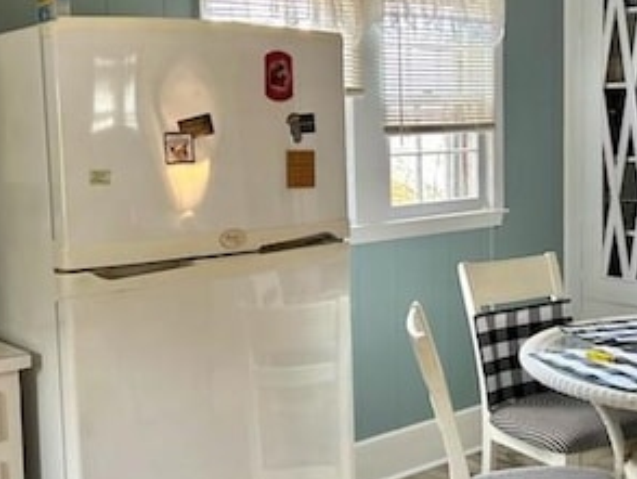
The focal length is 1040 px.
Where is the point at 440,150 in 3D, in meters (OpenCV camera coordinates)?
(0.49, -0.36, 4.14)

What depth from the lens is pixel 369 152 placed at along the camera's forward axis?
3837mm

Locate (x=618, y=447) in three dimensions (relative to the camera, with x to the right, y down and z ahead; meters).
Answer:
(0.89, 0.62, 3.06)

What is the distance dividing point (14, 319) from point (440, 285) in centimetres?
203

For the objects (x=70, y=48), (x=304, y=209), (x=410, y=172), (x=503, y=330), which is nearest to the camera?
(x=70, y=48)

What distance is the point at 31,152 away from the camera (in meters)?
2.41

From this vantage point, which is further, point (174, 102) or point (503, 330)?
point (503, 330)

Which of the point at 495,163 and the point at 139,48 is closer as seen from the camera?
the point at 139,48

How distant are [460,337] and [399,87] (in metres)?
1.08

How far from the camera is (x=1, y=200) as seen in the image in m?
2.56

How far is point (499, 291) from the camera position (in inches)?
135

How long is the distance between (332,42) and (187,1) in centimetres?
78

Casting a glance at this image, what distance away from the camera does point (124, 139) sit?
2359 millimetres

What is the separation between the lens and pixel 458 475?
7.80 feet

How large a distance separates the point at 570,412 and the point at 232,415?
3.81ft

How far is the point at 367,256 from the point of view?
3.90 metres

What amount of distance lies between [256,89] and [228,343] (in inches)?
24.7

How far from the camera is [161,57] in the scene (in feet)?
7.81

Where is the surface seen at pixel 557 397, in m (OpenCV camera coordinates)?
(0.78, 0.51, 3.34)

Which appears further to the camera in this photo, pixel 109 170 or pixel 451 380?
pixel 451 380

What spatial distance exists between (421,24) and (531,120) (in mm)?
809

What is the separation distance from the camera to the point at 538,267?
3.55 metres

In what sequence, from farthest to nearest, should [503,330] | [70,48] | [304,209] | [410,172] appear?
1. [410,172]
2. [503,330]
3. [304,209]
4. [70,48]
